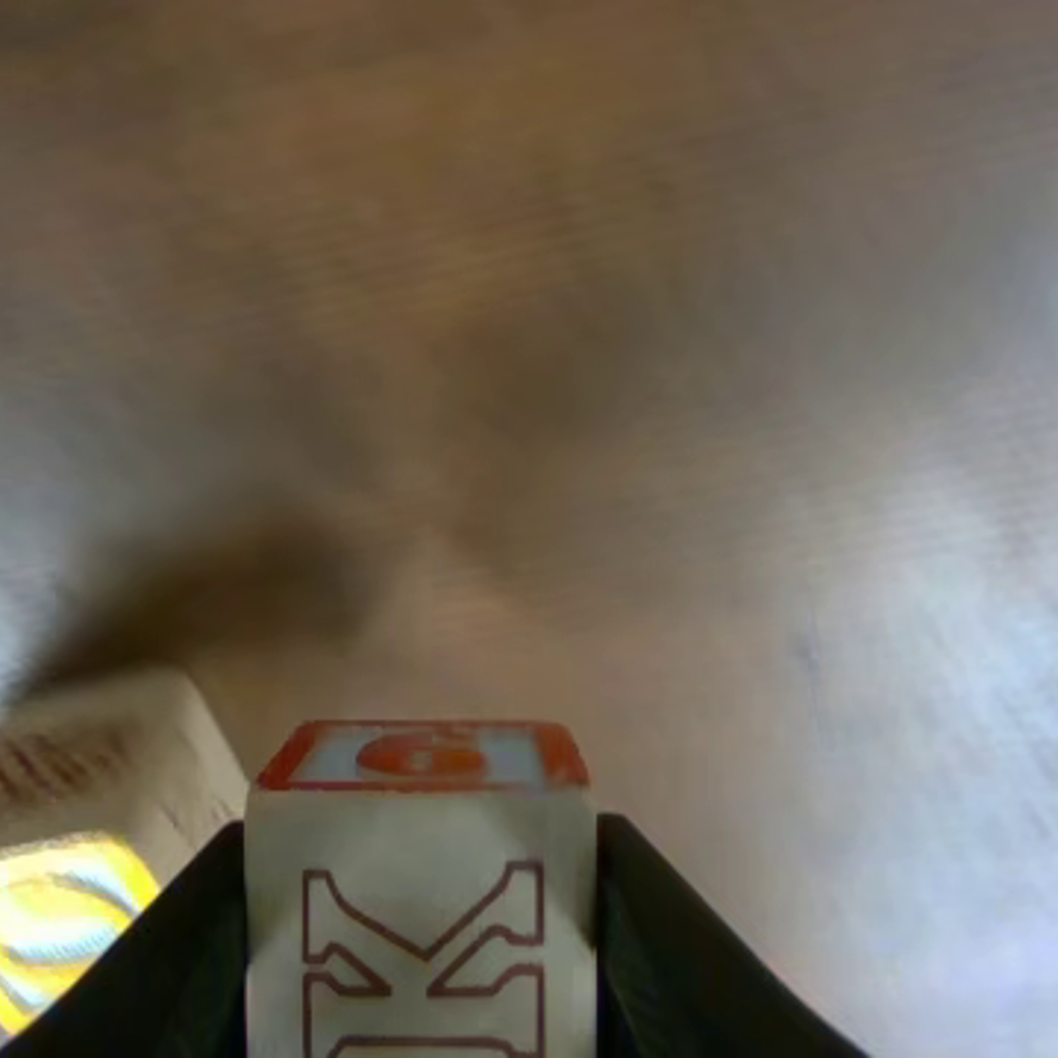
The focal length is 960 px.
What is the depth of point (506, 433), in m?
0.11
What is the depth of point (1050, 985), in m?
0.16
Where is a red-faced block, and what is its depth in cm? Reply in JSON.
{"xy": [421, 821], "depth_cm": 7.8}
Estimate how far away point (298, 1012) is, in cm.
8.0
